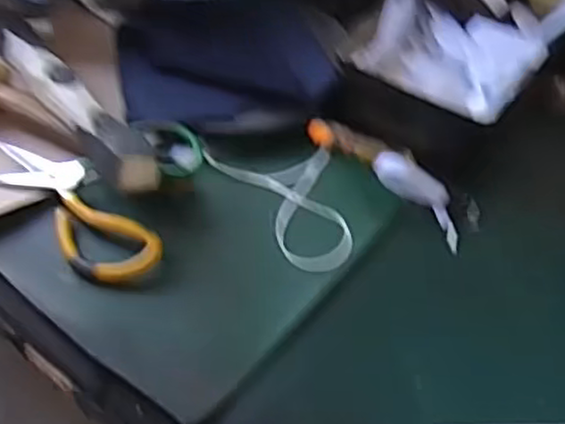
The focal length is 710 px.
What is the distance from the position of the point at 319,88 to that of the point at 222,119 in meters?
0.089

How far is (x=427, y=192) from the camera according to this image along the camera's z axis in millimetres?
555

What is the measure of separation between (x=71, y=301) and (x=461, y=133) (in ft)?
1.091

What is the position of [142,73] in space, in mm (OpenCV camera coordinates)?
(-127, -126, 641)

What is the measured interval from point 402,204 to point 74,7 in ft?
1.454

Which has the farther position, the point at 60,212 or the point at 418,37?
the point at 418,37

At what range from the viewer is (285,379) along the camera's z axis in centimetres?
46.0

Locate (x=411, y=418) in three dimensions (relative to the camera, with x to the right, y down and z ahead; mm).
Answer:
(80, 129, 444)

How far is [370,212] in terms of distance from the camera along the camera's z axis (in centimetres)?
55.1

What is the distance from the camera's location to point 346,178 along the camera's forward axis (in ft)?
1.885

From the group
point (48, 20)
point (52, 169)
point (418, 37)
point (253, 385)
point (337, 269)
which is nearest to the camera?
point (253, 385)

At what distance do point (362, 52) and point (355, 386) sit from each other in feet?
0.988

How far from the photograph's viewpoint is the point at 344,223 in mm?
545

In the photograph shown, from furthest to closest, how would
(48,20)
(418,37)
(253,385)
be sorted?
1. (48,20)
2. (418,37)
3. (253,385)

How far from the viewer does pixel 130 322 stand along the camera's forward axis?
0.491 m

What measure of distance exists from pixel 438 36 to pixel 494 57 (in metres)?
0.054

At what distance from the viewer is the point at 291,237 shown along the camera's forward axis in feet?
1.767

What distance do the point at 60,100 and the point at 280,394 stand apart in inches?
11.86

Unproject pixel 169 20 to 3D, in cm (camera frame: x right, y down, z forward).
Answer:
(-10.3, -17.4, 64.0)

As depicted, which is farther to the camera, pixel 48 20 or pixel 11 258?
pixel 48 20

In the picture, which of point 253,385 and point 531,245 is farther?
point 531,245

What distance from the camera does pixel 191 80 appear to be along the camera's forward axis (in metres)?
0.626

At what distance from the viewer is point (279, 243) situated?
536mm
